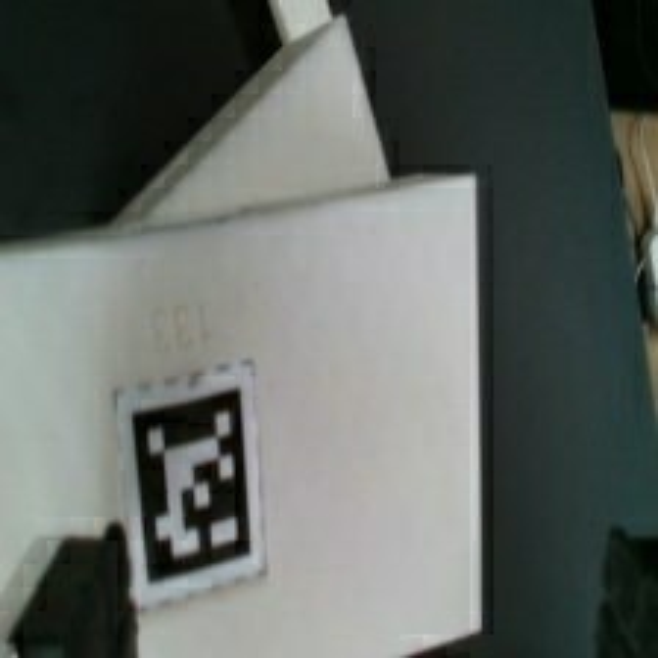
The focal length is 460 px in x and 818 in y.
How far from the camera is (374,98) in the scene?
257 millimetres

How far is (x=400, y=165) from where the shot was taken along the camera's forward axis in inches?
10.47

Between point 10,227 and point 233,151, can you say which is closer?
point 233,151

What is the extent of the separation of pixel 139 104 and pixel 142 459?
173 mm

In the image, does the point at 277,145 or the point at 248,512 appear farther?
the point at 277,145

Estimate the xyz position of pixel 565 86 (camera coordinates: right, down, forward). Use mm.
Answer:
(141, -81, 283)

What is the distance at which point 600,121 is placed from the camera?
0.292 m

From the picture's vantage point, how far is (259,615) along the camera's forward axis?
94 millimetres

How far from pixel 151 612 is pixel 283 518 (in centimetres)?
2.7

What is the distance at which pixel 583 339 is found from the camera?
31.3 cm

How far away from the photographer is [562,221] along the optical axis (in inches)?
11.65

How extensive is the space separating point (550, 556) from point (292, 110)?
30.2 centimetres

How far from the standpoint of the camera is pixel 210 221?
0.086 meters

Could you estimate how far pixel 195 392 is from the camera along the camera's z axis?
0.288 ft

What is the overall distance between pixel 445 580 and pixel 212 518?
0.166 feet

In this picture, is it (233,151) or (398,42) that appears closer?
(233,151)

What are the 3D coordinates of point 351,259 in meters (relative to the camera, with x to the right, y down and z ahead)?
(0.003, -0.007, 0.092)

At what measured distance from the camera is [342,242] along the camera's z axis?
0.091 m

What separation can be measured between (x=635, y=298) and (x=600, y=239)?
4.1cm

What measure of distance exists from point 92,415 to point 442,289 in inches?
2.71

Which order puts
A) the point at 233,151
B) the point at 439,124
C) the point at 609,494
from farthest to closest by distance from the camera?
the point at 609,494 > the point at 439,124 > the point at 233,151

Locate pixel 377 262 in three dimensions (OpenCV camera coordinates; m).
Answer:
(0.009, -0.007, 0.093)

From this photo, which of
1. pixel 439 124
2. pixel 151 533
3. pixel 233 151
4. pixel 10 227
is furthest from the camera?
pixel 439 124
